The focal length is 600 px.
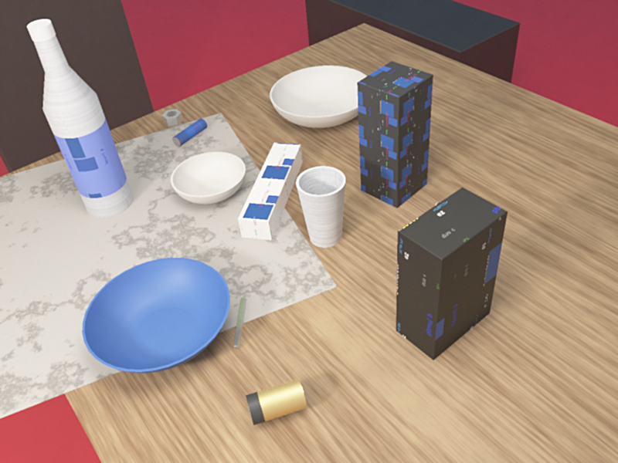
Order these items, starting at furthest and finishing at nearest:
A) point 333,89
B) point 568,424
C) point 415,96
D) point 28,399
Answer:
1. point 333,89
2. point 415,96
3. point 28,399
4. point 568,424

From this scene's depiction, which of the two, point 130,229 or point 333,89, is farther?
point 333,89

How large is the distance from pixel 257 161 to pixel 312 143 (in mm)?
105

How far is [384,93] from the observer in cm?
79.4

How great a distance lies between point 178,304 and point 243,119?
0.47 meters

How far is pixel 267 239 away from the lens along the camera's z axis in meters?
0.88

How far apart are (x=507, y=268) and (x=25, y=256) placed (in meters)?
0.70

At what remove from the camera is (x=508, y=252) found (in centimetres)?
81.7

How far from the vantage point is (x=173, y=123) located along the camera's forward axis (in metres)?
1.14

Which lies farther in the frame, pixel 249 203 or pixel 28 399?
pixel 249 203

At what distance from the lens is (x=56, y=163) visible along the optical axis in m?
1.08

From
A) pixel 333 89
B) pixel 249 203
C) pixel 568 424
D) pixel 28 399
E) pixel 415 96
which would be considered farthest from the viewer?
pixel 333 89

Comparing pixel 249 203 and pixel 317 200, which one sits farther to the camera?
pixel 249 203

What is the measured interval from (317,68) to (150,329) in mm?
635

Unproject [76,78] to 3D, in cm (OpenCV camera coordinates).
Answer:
(-32.2, -21.3, 82.9)

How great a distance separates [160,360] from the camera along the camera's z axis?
28.58 inches

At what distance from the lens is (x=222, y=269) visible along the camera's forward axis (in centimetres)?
84.0

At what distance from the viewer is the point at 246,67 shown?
107.94 inches

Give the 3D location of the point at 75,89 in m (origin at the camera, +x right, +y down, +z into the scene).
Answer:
(-0.322, -0.195, 0.824)

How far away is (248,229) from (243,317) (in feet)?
0.51

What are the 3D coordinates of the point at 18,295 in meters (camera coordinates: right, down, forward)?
(-0.406, 0.090, 0.837)

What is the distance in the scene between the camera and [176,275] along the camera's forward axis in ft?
2.63

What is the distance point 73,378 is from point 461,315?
46.9 centimetres
